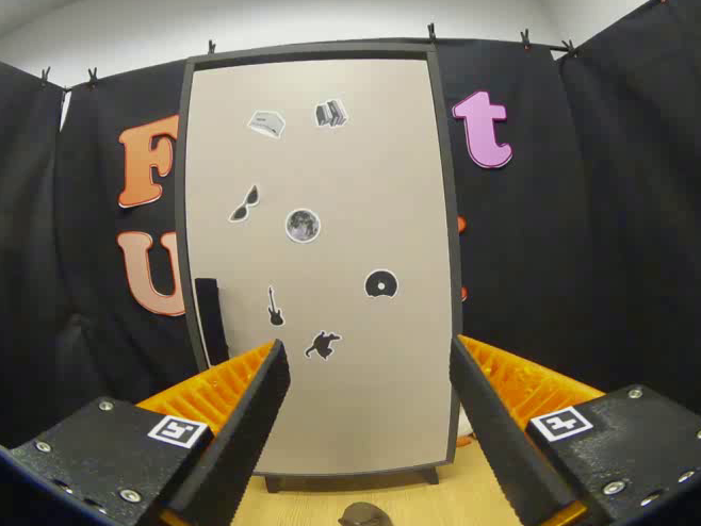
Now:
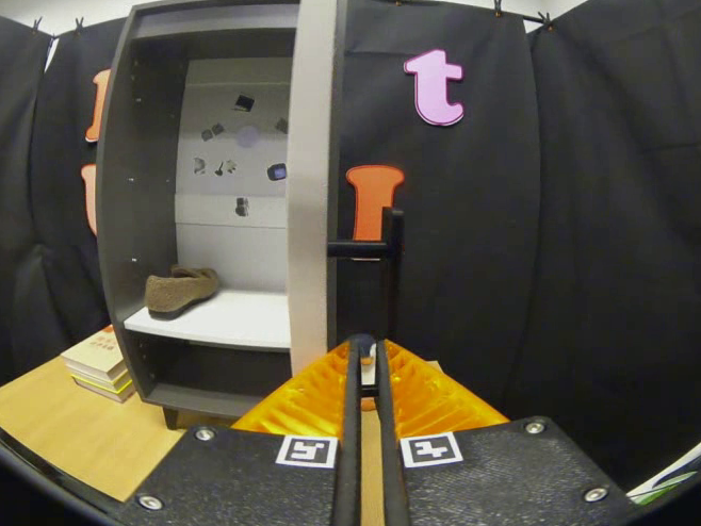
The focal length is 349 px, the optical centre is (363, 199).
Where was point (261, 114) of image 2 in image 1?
hidden
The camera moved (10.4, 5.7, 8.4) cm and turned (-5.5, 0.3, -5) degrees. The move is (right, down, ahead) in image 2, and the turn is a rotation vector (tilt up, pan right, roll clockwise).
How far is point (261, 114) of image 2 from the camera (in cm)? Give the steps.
Match in image 1: hidden, so can't triangulate
Depth by eye ≈ 74.5 cm
